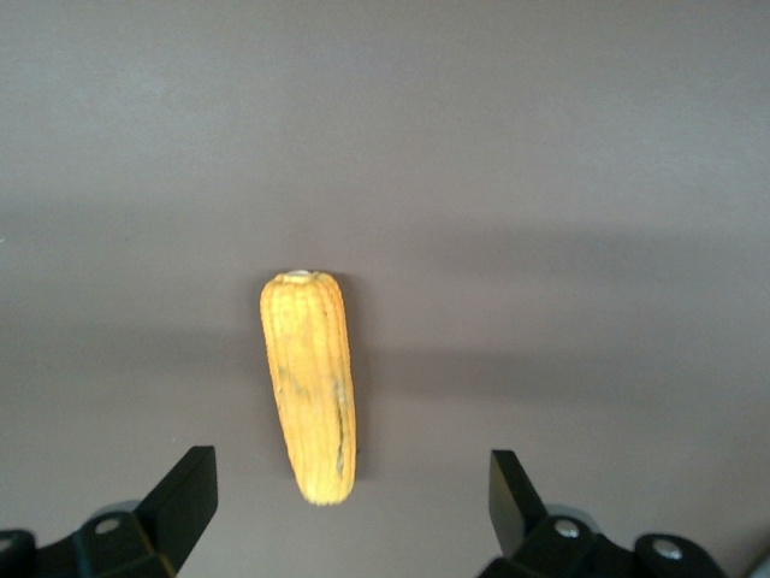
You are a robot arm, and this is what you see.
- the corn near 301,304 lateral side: left
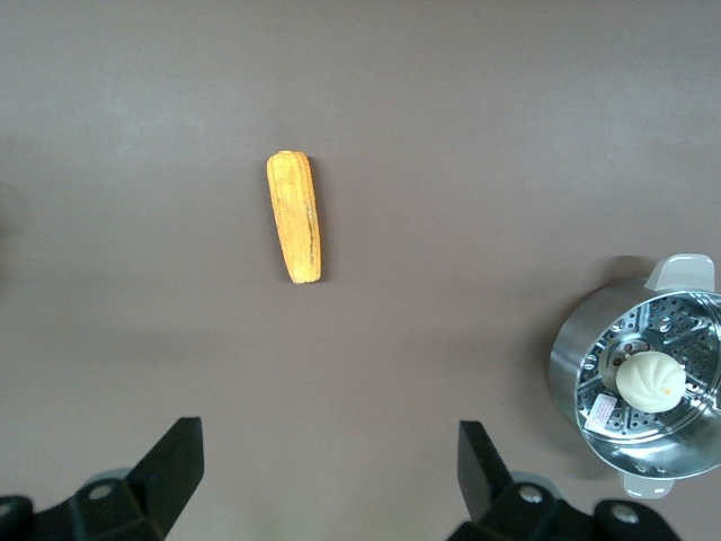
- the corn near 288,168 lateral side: left
